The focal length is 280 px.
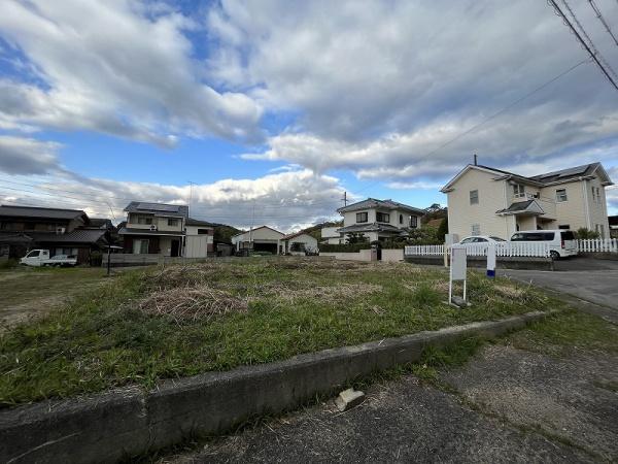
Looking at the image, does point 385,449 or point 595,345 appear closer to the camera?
point 385,449

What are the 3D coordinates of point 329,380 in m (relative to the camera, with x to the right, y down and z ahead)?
(0.15, 1.11, 2.06)

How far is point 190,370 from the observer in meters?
1.72

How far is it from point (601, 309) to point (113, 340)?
6.99 meters

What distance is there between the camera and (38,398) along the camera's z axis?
140cm

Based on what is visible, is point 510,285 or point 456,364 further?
point 510,285

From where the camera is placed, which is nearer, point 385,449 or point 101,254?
point 385,449

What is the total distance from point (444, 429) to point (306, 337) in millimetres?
1127

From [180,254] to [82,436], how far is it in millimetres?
34110

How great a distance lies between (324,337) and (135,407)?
4.61 feet

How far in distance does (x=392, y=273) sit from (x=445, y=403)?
228 inches

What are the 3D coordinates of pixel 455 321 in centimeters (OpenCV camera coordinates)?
(172, 105, 324)

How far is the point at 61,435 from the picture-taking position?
4.25 ft

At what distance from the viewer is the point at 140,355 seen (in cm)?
189

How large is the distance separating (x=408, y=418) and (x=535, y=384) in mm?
1296

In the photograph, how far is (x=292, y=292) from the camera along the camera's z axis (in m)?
4.20

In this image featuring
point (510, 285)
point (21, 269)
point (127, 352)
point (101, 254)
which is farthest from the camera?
point (101, 254)

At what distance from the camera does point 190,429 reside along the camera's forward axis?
5.14 ft

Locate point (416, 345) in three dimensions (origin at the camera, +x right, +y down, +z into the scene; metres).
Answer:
(1.00, 1.05, 2.55)

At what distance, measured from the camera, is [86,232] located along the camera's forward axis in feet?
97.2

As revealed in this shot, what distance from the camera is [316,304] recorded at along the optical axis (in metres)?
3.46

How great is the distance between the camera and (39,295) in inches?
199

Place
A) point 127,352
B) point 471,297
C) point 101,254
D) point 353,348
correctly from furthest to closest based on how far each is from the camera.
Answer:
point 101,254
point 471,297
point 353,348
point 127,352
